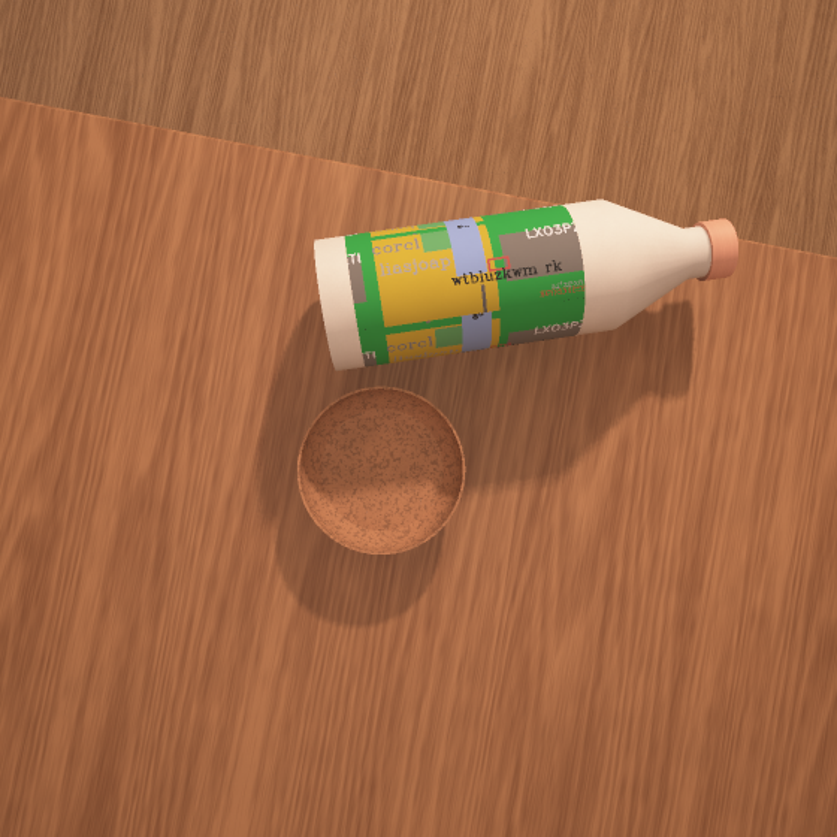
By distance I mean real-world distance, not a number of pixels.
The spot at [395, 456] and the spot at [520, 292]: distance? Approximately 0.113 meters.
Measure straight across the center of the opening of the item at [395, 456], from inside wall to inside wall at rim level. Approximately 0.084 meters.
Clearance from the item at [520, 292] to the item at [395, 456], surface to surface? Approximately 0.011 meters.
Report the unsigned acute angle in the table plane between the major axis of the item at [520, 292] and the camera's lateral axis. Approximately 9 deg.
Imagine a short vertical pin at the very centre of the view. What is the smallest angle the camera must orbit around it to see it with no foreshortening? Approximately 87 deg.
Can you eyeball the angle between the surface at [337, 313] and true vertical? Approximately 71 deg.
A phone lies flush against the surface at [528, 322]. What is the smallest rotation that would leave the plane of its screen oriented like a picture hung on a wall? Approximately 37 deg.
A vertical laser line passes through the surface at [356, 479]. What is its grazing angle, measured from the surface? Approximately 90 deg.
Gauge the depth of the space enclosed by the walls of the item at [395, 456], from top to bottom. Approximately 0.019 meters.
